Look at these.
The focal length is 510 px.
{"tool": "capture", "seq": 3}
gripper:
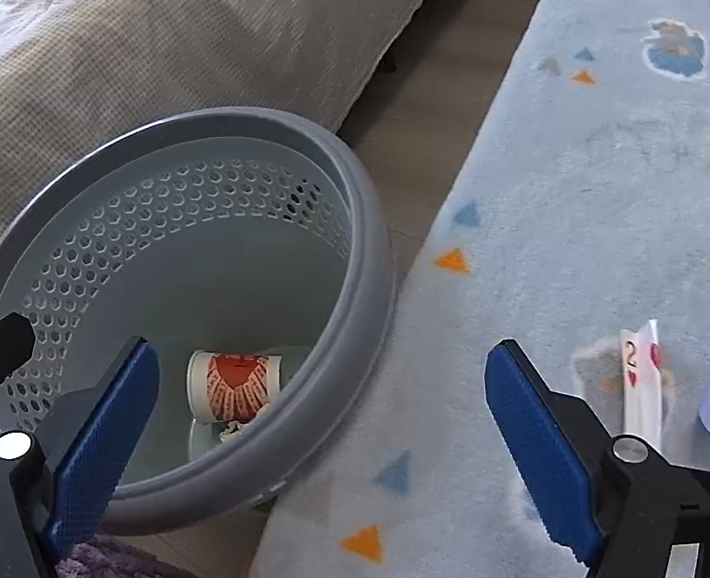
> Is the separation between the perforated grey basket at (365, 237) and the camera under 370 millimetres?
Yes
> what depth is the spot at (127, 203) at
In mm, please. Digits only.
346
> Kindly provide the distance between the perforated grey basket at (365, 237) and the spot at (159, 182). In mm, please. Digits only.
199
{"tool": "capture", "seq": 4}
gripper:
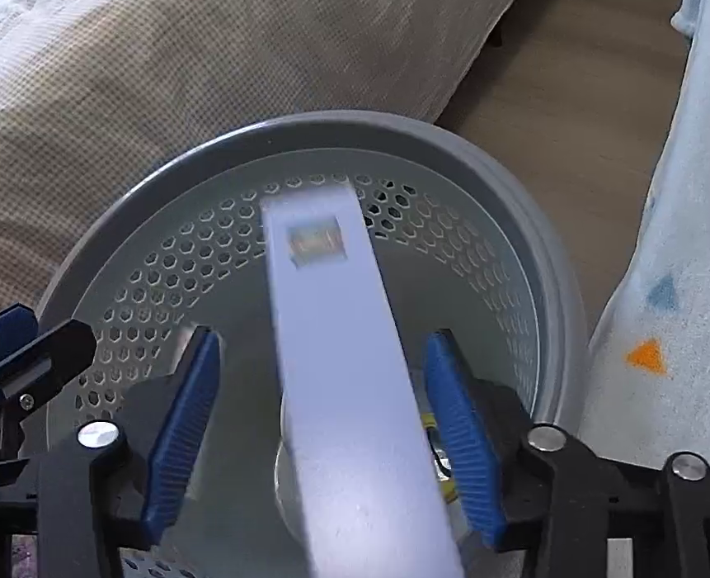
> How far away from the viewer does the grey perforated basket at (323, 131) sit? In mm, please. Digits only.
257
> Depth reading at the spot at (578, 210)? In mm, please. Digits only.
704
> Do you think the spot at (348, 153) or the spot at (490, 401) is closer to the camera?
spot at (490, 401)
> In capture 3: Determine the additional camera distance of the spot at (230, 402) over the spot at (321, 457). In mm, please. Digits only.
219
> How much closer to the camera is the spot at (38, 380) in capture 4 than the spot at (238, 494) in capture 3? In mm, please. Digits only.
48
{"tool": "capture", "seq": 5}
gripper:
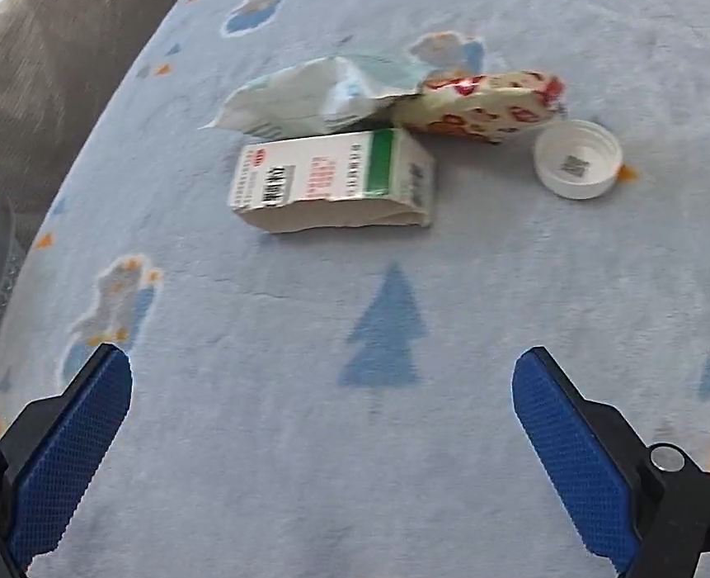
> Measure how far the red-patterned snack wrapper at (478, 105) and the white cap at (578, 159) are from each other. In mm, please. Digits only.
59
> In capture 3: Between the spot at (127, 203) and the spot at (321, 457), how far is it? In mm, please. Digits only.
250
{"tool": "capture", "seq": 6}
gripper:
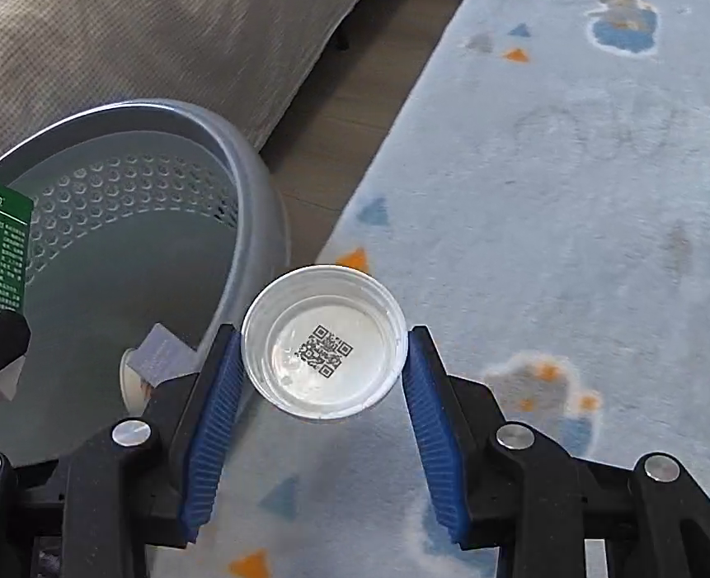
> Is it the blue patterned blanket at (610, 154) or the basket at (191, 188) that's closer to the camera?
blue patterned blanket
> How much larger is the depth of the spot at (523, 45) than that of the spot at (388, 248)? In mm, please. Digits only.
54
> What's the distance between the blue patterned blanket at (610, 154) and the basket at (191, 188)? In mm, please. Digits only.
254
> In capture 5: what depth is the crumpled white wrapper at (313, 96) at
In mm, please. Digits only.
220
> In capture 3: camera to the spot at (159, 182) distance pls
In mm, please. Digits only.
344
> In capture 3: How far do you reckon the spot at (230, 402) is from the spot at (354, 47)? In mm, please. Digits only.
660
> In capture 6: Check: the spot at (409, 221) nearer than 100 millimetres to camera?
No
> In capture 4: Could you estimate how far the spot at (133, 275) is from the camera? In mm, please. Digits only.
286
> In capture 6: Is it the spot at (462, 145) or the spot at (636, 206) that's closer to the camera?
spot at (636, 206)
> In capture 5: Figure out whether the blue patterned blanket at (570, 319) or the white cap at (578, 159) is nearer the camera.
blue patterned blanket
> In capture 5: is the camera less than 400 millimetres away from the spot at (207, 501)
Yes
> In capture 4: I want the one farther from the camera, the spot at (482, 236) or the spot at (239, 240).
spot at (239, 240)
